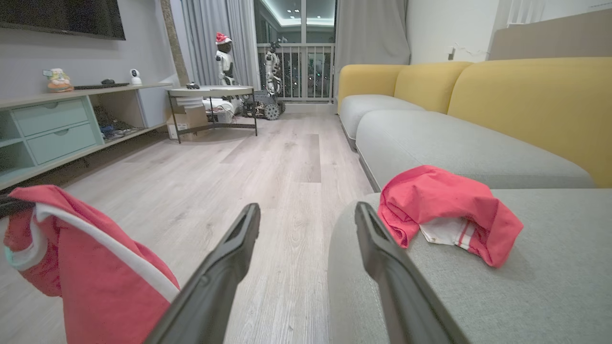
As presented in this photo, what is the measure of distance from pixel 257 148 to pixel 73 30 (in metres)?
1.597

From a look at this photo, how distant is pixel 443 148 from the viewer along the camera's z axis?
33.36 inches

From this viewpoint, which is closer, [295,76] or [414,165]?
[414,165]

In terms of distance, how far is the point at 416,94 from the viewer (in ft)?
7.303

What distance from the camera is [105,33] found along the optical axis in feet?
6.428

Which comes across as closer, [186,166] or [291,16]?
[186,166]

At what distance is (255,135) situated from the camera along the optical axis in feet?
8.304

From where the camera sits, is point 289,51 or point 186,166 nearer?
point 186,166

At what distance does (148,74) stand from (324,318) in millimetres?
2984

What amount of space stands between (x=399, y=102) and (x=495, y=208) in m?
1.853

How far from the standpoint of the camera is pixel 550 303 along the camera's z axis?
26.4cm

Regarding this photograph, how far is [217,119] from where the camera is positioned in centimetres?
293.0

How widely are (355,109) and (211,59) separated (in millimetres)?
2695

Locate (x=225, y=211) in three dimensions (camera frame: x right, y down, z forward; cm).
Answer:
(-38.2, 19.1, 115.0)

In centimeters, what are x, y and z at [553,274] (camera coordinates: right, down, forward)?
(32.4, 13.4, 30.0)

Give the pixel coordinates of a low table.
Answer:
[210,96]

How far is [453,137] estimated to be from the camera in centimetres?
96.3

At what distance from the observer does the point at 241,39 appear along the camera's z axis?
357.5 cm
